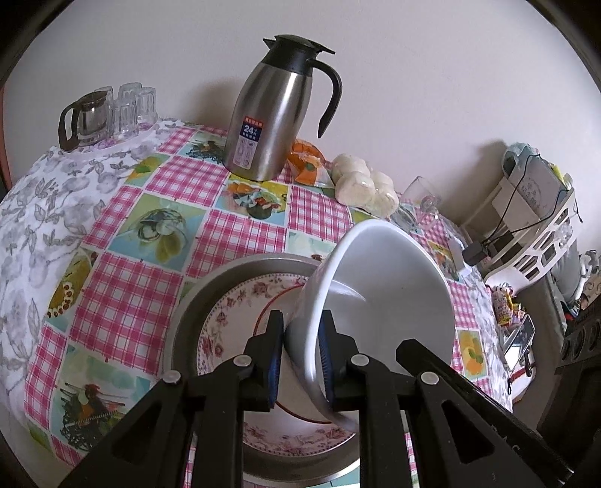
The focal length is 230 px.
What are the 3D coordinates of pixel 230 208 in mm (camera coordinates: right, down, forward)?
(-107, -78, 343)

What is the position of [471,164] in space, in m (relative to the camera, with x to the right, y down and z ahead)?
(0.565, -0.307, 0.557)

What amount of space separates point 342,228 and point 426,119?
41.7 cm

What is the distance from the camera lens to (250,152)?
362 millimetres

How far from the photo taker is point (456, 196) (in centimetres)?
65.8

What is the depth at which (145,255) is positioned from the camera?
0.802 feet

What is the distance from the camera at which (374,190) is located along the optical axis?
16.97 inches

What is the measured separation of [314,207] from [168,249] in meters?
0.262

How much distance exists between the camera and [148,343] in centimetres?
19.2

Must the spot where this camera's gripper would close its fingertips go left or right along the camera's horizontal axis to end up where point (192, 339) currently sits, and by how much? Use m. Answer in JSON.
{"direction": "left", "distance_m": 0.087}

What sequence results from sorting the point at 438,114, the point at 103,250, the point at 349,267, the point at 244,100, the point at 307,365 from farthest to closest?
the point at 438,114 → the point at 244,100 → the point at 103,250 → the point at 349,267 → the point at 307,365

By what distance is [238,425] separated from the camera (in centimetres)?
4.9

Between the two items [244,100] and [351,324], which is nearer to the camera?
[351,324]

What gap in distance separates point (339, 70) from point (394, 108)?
172 mm

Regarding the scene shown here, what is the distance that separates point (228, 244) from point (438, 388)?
11.52 inches

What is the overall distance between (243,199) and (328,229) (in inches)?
6.04

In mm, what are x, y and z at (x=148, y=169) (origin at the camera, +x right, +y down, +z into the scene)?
(-265, -156, 321)

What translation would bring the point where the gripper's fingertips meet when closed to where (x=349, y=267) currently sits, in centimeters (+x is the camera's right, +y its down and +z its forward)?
(3.3, -2.9, 2.1)

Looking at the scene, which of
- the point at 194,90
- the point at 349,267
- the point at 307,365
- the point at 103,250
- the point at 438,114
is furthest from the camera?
the point at 438,114

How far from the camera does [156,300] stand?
222 mm

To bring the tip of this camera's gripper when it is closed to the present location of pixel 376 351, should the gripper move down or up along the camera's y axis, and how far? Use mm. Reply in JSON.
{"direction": "down", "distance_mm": 35}

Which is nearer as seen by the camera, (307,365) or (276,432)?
(307,365)

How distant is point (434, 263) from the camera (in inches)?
5.22

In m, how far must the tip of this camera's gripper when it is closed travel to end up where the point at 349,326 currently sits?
0.050

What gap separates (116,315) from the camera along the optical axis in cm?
18.9

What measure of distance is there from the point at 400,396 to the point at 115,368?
0.250 m
